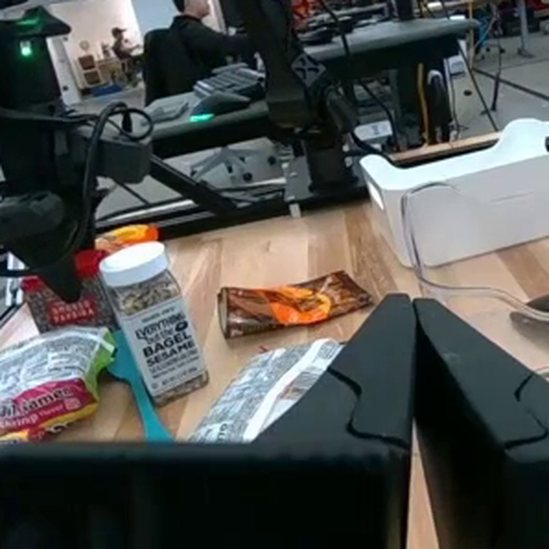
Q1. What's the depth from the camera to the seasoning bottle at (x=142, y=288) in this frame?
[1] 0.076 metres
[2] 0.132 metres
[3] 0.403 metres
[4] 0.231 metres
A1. 3

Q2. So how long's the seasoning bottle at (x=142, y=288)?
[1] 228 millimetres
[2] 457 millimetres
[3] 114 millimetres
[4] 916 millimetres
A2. 3

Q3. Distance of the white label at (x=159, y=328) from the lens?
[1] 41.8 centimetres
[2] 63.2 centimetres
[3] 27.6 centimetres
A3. 1

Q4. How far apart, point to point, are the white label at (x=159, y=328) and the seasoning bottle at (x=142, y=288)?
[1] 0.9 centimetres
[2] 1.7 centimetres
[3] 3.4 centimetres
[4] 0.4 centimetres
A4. 3

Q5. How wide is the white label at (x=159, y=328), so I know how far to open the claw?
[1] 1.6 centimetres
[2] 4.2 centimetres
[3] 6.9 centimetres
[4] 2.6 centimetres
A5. 2

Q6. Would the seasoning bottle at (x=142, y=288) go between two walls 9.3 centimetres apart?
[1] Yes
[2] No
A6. 1

